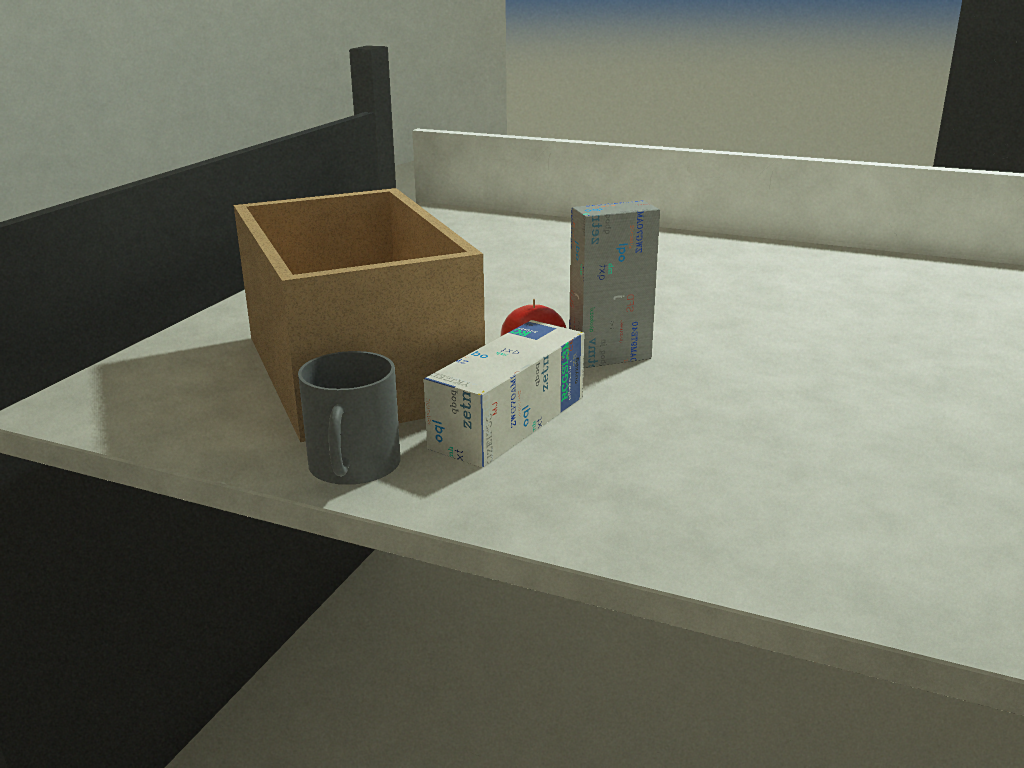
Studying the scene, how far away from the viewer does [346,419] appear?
2.836 ft

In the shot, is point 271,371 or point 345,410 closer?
point 345,410

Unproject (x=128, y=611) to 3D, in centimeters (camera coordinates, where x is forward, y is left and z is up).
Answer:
(142.2, 56.3, -33.4)

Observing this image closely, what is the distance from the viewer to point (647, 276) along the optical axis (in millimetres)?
1102

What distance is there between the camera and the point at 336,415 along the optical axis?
0.839 metres

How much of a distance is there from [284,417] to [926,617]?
639 mm

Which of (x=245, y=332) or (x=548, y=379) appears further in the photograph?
(x=245, y=332)

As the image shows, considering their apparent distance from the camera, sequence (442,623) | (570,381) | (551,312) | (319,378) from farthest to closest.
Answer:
(442,623)
(551,312)
(570,381)
(319,378)

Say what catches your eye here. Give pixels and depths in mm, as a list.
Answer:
- box (503, 392): 917 mm

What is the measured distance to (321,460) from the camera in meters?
0.890

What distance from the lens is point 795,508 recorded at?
85.0 centimetres

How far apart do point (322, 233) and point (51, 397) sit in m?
0.361

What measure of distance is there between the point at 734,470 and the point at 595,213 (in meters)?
0.328

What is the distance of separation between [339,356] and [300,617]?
1.080m

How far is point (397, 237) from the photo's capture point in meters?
1.204

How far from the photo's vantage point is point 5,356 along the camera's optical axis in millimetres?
1155

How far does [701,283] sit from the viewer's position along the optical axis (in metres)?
1.394

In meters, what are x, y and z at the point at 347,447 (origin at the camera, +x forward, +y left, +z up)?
(0.877, 0.149, -0.057)
